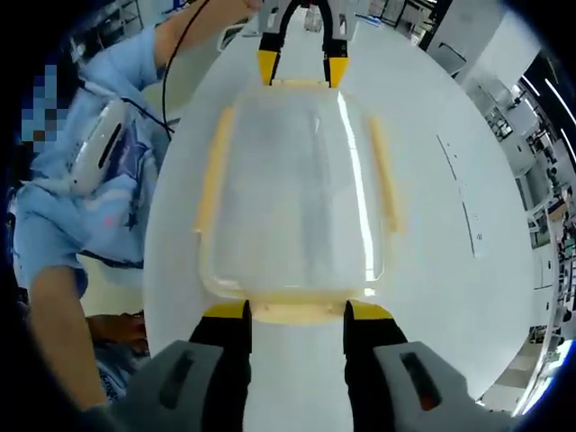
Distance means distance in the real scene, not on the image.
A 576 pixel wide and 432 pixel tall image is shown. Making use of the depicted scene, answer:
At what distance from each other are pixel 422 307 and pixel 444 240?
0.100 m

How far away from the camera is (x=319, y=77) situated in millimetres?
295

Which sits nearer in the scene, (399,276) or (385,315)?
(385,315)

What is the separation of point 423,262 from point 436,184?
13.3 cm

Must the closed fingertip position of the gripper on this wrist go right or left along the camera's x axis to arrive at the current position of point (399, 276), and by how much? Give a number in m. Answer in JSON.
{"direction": "right", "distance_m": 0.105}

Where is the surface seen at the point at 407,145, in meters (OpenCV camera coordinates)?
(0.179, -0.121, 0.260)

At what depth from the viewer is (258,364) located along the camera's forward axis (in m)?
0.155

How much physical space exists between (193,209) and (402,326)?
27.8 cm

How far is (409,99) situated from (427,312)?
0.431m

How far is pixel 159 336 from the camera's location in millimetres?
147

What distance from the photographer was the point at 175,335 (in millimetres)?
152

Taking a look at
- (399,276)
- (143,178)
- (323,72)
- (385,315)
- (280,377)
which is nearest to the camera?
(385,315)

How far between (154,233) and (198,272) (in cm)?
7.8

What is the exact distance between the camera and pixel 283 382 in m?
0.153

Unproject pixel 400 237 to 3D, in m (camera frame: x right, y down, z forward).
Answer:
(0.123, 0.022, 0.208)

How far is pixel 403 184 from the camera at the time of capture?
232 millimetres

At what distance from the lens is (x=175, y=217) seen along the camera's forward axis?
0.185 m

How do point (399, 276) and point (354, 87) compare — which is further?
point (354, 87)

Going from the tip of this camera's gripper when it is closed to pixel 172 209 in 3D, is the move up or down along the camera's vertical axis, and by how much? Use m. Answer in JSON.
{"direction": "up", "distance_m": 0.066}

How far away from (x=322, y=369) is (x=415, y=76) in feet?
2.468

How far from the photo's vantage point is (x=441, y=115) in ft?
1.075

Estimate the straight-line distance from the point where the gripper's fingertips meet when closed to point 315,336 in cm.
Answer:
8.4

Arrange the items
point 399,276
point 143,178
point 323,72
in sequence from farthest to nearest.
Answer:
point 323,72 > point 143,178 > point 399,276

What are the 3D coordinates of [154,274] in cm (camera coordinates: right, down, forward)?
(-16.4, 6.4, 16.4)

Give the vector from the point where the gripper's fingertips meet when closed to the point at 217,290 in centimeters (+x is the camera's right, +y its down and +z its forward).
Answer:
(-9.4, 1.8, 4.5)

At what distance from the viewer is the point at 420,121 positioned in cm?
29.3

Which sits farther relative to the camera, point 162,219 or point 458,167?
point 458,167
